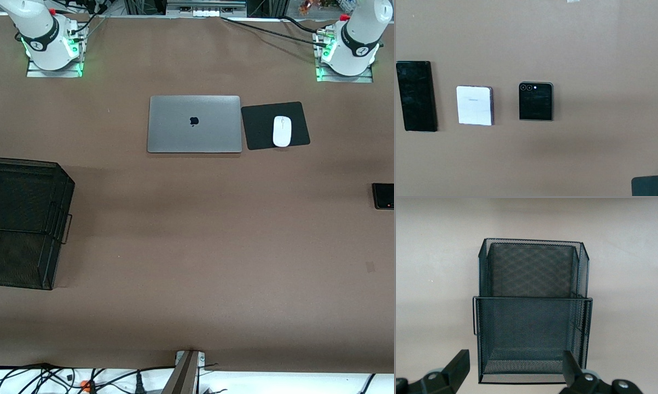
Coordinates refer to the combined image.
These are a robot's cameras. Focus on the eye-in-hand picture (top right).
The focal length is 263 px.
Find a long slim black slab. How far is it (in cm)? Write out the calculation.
Location: (416, 96)
Edge pixels: (413, 61), (421, 131)
Apparent span = √((421 - 413)² + (131 - 61)²) = 70 px
True span ≈ 15.6 cm
Distance from the camera = focal length · true span / apparent span = 263 · 15.6 / 70 = 58.6 cm
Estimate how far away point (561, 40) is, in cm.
53.7
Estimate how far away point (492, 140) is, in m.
0.603
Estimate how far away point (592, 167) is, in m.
0.609
